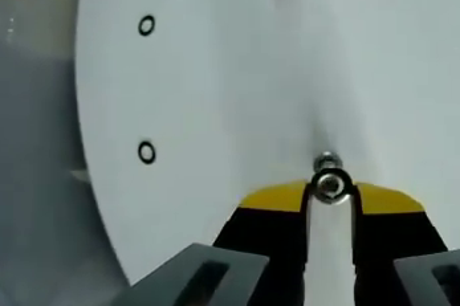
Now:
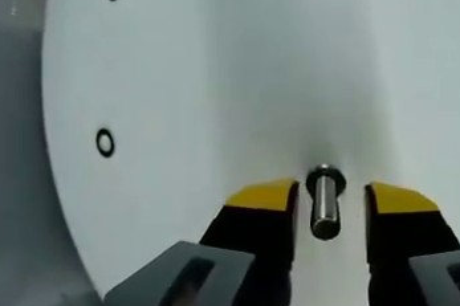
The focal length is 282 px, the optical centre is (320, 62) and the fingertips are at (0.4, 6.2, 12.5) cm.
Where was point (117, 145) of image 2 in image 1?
[157, 153]
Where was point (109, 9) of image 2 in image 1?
[140, 43]
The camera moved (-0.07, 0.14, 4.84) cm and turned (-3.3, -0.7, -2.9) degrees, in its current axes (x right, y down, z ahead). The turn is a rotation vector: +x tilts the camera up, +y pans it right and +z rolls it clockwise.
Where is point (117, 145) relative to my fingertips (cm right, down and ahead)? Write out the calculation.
In image 1: (157, 153)
Lens distortion: too large to triangulate
Estimated depth ≈ 13.6 cm
Right of the camera ≈ -12.6 cm
Down from the camera ≈ 5.1 cm
Offset = (right, down, depth) - fingertips = (-12.6, 5.1, 13.6) - (0.4, 6.2, 12.5) = (-13.0, -1.1, 1.1) cm
Between the fingers? no
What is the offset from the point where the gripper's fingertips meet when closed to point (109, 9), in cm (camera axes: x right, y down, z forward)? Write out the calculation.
In image 1: (140, 43)
Lens distortion: too large to triangulate
Estimated depth ≈ 15.1 cm
Right of the camera ≈ -14.5 cm
Down from the camera ≈ -3.6 cm
Offset = (right, down, depth) - fingertips = (-14.5, -3.6, 15.1) - (0.4, 6.2, 12.5) = (-14.9, -9.8, 2.6) cm
Between the fingers? no
